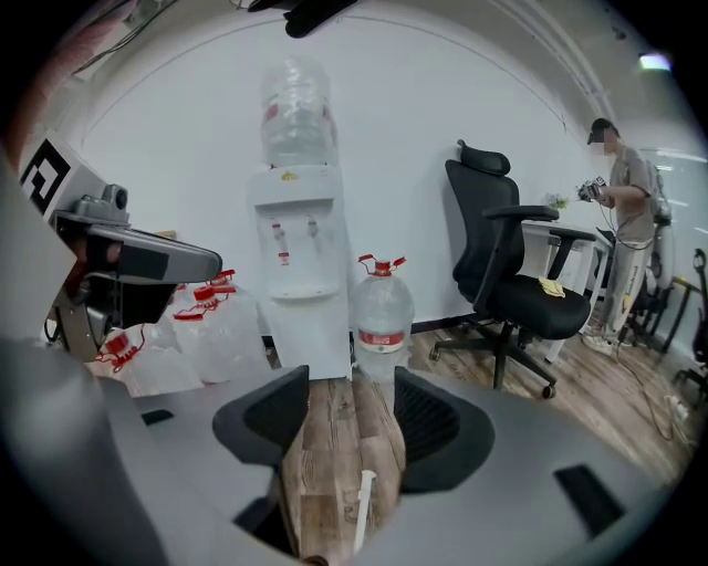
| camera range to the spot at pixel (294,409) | 0.077 m |
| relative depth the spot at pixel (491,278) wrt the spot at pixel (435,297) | -0.479 m |
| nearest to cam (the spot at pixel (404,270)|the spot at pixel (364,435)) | the spot at pixel (364,435) |
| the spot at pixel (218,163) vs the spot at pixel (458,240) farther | the spot at pixel (458,240) |
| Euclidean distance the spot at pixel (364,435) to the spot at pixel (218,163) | 1.263 m |
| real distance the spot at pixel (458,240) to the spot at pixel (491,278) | 0.461 m |
